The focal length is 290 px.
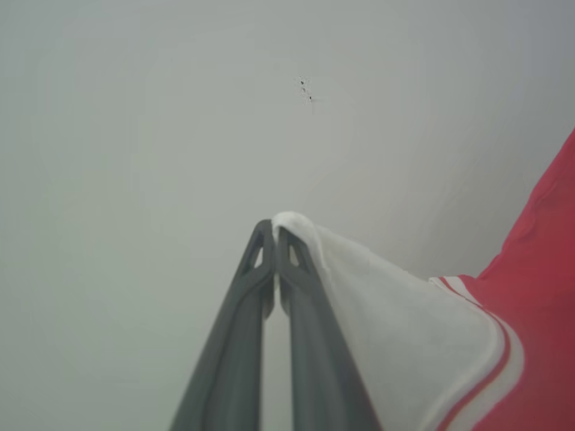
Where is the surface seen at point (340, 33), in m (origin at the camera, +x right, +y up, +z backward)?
(0.076, 0.259, -0.407)

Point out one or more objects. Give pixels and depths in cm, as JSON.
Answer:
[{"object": "plain pale wall", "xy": [119, 150], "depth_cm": 39.9}]

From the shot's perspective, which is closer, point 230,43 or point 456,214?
point 230,43

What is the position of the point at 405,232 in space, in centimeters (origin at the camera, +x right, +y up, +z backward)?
(18.4, -2.6, -45.8)

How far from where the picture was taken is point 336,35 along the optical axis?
1.335 ft

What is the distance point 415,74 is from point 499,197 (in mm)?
240

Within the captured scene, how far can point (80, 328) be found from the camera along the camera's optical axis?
16.81 inches

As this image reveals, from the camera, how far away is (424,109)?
0.434m

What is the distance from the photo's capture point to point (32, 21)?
363 mm

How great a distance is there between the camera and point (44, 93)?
38.1 cm

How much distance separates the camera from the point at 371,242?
456 millimetres

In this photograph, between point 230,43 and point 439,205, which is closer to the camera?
point 230,43

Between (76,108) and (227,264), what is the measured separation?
0.296m

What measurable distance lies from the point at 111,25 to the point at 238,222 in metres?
0.315

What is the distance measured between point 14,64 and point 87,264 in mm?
284

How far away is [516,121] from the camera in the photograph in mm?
452

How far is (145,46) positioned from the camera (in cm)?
38.6
